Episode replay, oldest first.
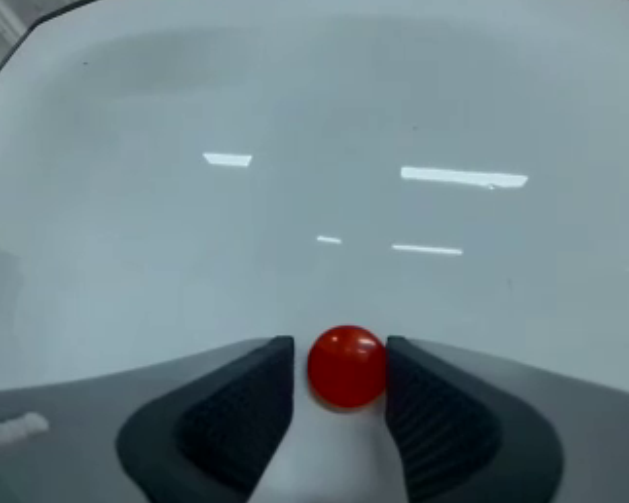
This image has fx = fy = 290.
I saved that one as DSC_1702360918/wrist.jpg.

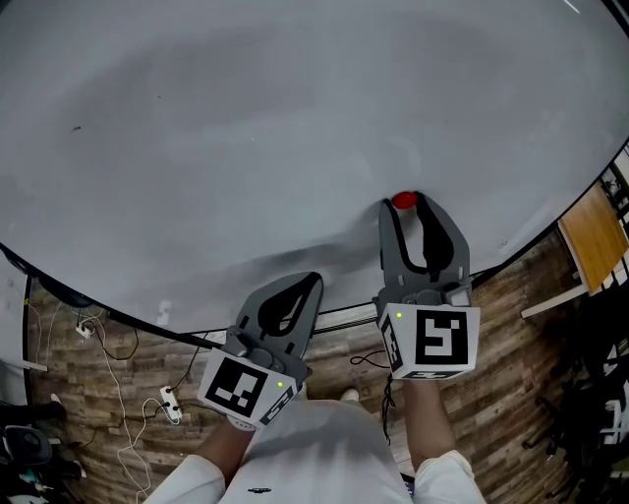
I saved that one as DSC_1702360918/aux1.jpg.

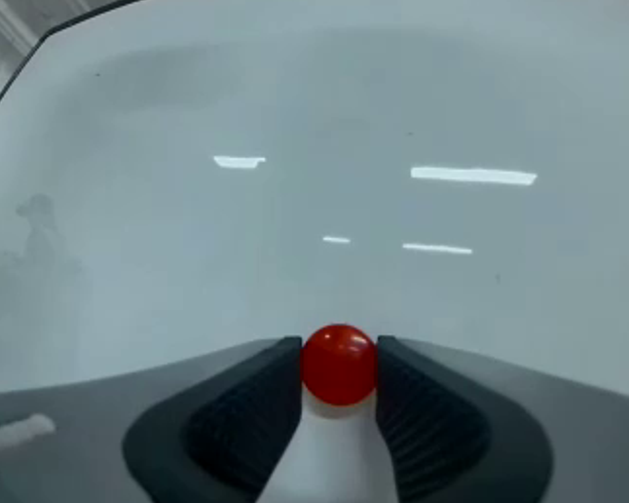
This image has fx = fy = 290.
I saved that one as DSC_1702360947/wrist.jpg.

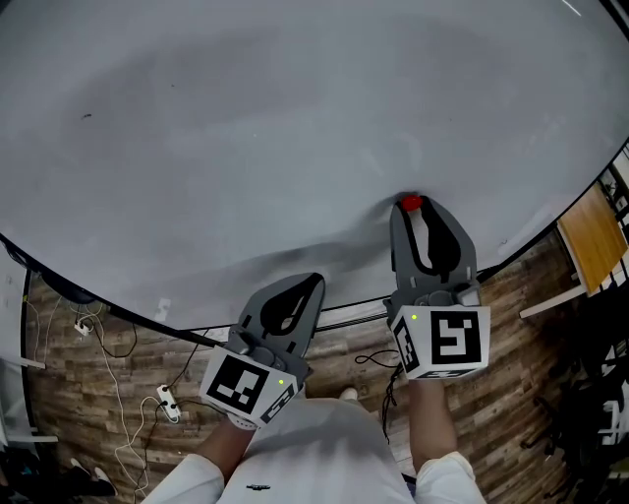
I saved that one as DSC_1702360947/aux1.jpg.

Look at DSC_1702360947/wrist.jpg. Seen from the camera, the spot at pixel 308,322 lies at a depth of thirteen centimetres.
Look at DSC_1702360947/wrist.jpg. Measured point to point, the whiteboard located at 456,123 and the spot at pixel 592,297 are eleven centimetres apart.
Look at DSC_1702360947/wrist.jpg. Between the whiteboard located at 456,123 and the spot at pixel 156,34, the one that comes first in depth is the whiteboard located at 456,123.
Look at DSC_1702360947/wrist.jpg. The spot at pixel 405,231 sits thirteen centimetres from the camera.
